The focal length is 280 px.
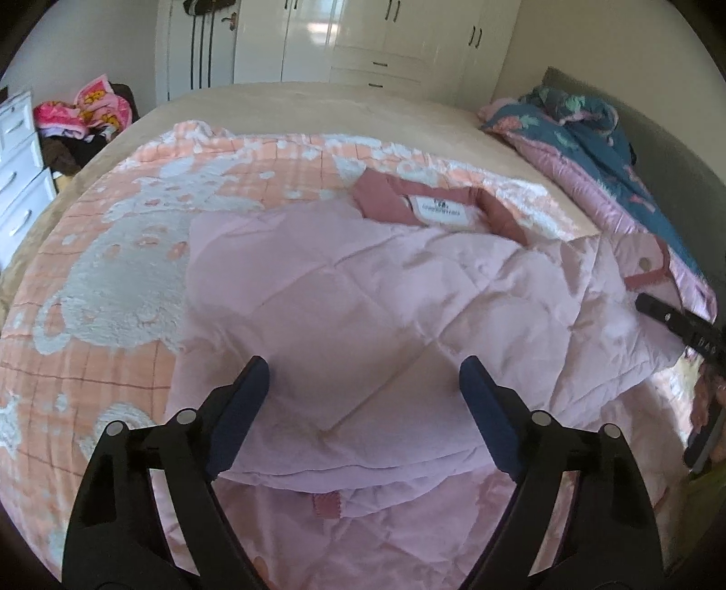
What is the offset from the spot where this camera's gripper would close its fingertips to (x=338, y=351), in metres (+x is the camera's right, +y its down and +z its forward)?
(-0.013, -0.003, 0.010)

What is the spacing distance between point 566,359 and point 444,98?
274.8 cm

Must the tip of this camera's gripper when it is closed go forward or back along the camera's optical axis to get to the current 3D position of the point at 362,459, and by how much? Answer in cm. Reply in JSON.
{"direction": "back", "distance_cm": 2.1}

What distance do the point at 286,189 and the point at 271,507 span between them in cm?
35.5

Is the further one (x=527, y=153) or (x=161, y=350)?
(x=527, y=153)

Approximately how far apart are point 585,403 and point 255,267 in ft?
0.759

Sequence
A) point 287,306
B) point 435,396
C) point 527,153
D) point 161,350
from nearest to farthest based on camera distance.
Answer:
point 435,396
point 287,306
point 161,350
point 527,153

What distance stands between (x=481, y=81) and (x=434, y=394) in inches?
116.51

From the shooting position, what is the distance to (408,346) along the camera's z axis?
5.75 inches

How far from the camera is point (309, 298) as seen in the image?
0.517 ft

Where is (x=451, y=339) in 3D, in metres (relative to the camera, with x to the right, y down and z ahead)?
(0.050, 0.028, 0.151)

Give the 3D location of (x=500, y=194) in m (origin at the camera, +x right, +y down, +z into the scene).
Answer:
(0.263, -0.182, 0.469)

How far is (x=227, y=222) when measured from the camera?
0.623ft

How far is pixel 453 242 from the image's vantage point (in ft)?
0.680

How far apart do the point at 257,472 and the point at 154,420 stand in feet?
0.350

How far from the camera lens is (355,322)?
0.495 feet

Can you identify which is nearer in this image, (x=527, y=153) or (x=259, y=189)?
(x=259, y=189)

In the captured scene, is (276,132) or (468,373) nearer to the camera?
(468,373)

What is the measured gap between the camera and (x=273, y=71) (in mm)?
1664

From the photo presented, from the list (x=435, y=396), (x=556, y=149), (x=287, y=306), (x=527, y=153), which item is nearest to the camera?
(x=435, y=396)

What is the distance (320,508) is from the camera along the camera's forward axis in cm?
10.8

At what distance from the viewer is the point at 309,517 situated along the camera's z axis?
0.109 metres

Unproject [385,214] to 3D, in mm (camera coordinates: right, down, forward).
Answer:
(23, -77, 282)

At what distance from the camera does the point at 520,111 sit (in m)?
0.902

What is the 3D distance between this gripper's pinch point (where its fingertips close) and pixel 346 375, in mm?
11

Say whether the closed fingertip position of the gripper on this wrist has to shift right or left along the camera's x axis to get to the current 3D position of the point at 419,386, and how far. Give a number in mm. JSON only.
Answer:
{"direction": "right", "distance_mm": 29}

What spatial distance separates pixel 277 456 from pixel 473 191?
412mm
